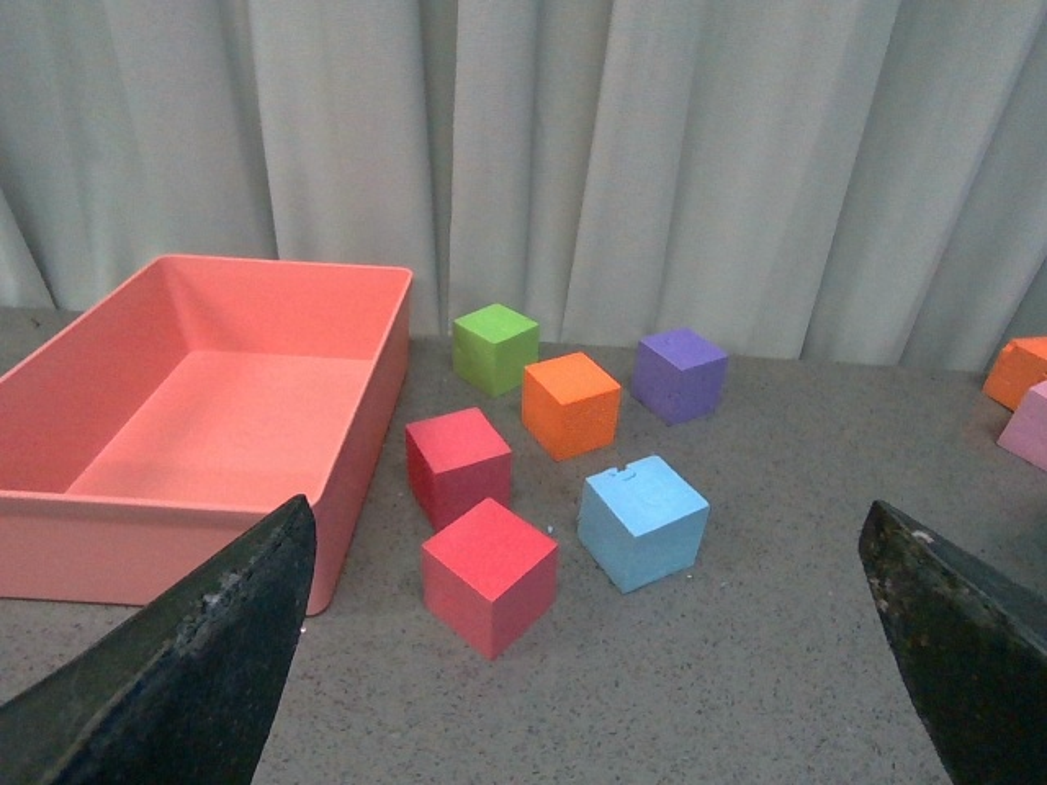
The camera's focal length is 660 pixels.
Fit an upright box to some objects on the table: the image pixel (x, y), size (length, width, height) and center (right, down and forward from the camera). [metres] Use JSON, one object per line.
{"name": "red cube", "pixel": [488, 574], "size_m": [0.061, 0.059, 0.059], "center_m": [-0.020, 0.118, 0.400]}
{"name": "light blue cube", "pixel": [642, 522], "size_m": [0.062, 0.060, 0.060], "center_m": [0.079, 0.095, 0.447]}

